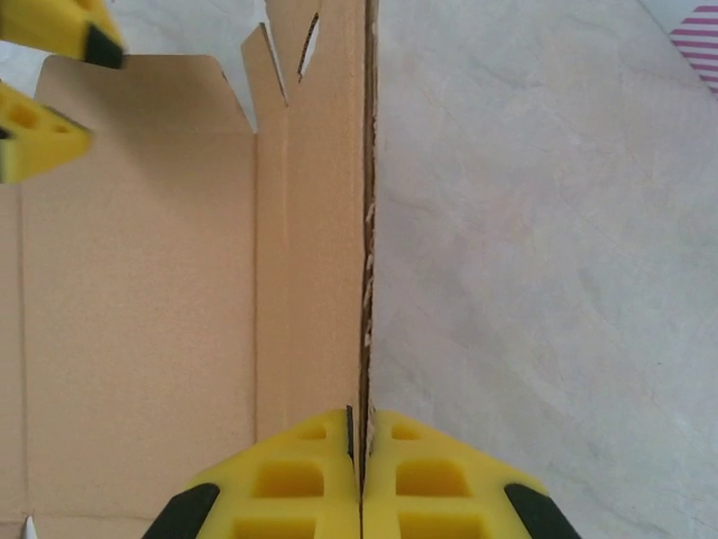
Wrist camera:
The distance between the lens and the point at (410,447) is 0.073 m.
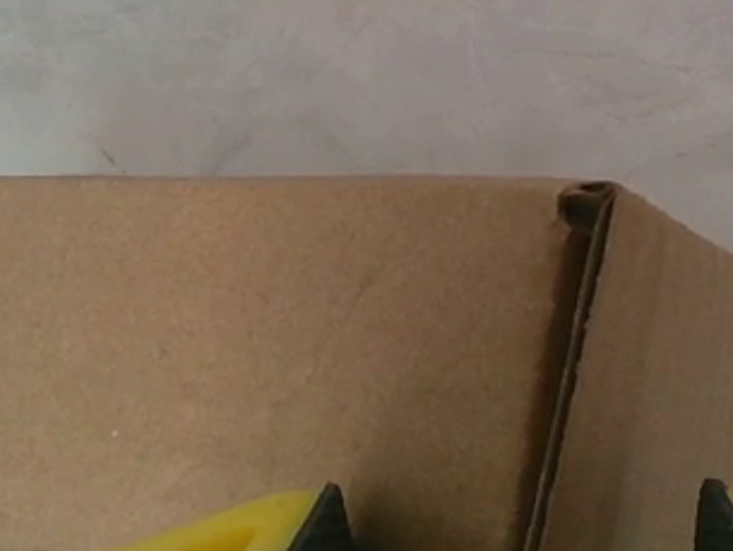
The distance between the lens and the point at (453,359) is 0.096 m.
